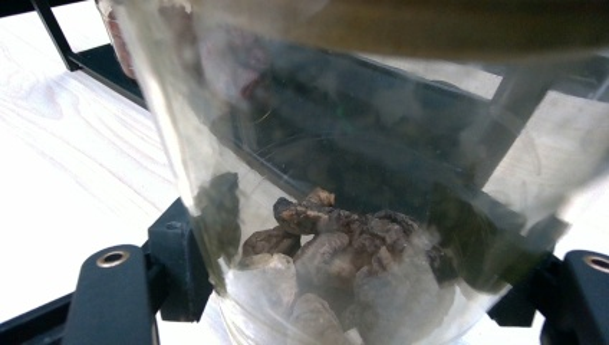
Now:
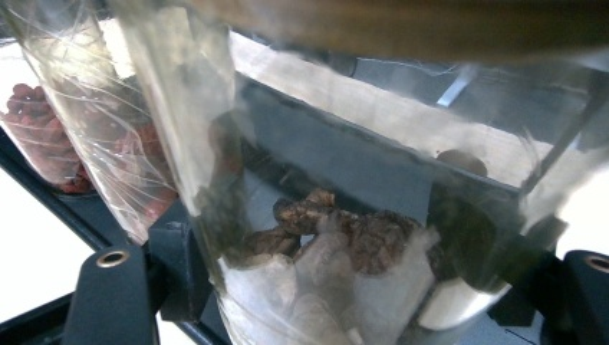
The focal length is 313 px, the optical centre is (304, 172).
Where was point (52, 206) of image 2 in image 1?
[133, 94]
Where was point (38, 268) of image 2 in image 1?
[126, 130]
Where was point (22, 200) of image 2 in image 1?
[108, 95]
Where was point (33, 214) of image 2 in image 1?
[117, 103]
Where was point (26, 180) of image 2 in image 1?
[112, 80]
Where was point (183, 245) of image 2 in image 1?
on the gripper
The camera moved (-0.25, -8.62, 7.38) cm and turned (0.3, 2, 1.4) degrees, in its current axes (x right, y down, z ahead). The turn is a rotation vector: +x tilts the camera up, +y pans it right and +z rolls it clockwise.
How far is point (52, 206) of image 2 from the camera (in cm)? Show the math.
In image 1: (133, 94)
Lens distortion: small
With the camera's turn undone = (133, 94) rotated by (-0.3, -2, -1.4) degrees = (117, 99)
Disparity in y = 99 - 206 = -107 px
Pixels from centre = 99 - 172 = -73 px
Depth = (focal length * move down - pixels from centre * move ahead) / disparity = (313 * (-8.62) - (-73) * 7.38) / (-107) = (-2698.06 - (-538.74)) / (-107) = -2159.32 / (-107) = 20.2 cm
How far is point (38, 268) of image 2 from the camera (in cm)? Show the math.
In image 1: (126, 130)
Lens distortion: small
With the camera's turn undone = (126, 130) rotated by (-0.3, -2, -1.4) degrees = (110, 135)
Disparity in y = 135 - 268 = -133 px
Pixels from centre = 135 - 172 = -37 px
Depth = (focal length * move down - pixels from centre * move ahead) / disparity = (313 * (-8.62) - (-37) * 7.38) / (-133) = (-2698.06 - (-273.06)) / (-133) = -2425 / (-133) = 18.2 cm
